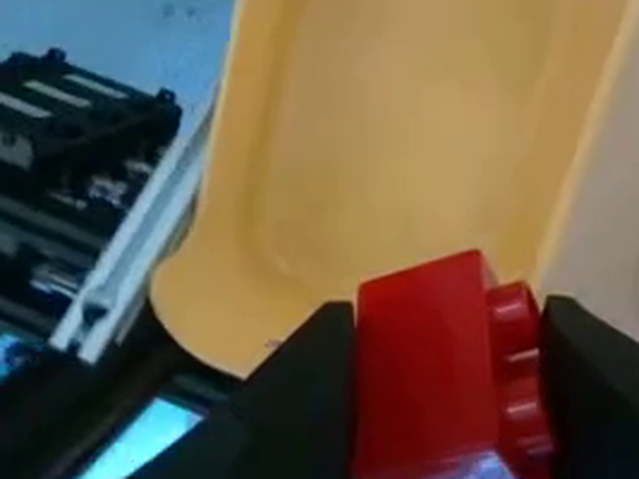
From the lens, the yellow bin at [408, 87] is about thirty-four centimetres away.
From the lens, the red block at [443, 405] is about nine centimetres away.
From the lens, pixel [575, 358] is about nine centimetres away.
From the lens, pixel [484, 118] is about thirty-four centimetres away.
